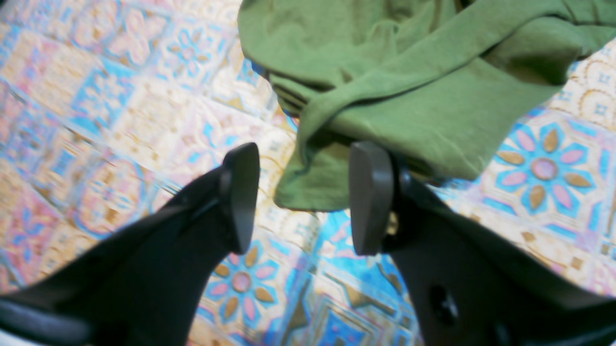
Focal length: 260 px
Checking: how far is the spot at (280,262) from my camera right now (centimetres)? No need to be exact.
22
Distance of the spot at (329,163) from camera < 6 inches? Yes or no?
no
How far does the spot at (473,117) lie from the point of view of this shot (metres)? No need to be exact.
0.17
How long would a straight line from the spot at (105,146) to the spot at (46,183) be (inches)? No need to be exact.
4
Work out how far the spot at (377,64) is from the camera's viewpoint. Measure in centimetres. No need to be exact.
22
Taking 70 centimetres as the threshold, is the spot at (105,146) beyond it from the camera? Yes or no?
no
